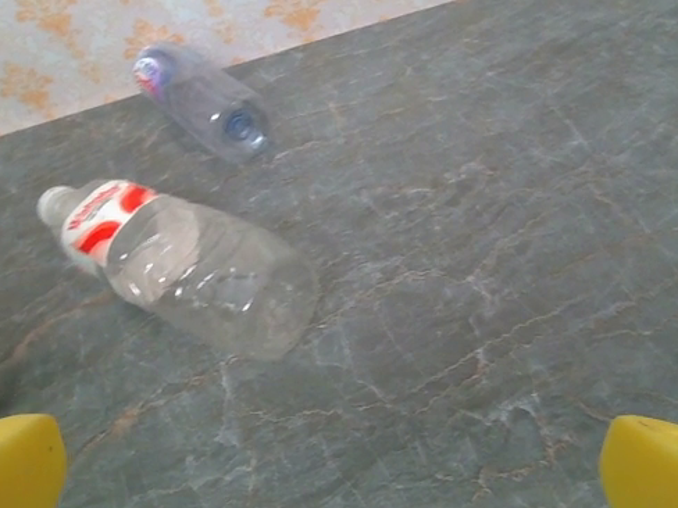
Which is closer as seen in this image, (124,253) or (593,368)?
(593,368)

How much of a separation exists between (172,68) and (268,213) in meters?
0.15

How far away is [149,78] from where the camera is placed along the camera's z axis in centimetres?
43.8

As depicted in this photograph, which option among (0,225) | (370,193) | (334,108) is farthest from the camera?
(0,225)

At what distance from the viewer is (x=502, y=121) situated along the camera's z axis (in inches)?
14.29

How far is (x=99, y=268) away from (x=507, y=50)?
1.074ft

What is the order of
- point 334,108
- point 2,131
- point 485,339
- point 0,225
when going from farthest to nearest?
point 2,131, point 0,225, point 334,108, point 485,339

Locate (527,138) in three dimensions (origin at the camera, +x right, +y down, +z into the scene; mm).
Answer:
(121, -75, 348)

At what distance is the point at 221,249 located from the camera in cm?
27.8

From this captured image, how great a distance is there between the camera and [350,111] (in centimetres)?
41.6

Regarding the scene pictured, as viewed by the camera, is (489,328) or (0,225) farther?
(0,225)

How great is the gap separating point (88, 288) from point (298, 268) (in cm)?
17.7

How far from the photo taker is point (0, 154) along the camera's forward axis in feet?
1.75

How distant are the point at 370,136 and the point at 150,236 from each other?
173 mm

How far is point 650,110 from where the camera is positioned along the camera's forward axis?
13.10 inches

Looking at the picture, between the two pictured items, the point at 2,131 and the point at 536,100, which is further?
the point at 2,131

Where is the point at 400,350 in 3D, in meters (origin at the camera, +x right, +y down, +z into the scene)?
(0.032, 0.049, 0.281)

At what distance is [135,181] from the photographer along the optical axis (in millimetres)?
438

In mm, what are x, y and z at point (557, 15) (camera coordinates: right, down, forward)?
(171, -186, 418)

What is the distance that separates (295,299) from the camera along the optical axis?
0.30 metres

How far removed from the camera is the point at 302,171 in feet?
1.27

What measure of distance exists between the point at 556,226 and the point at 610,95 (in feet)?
0.38

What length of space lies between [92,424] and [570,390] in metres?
0.25
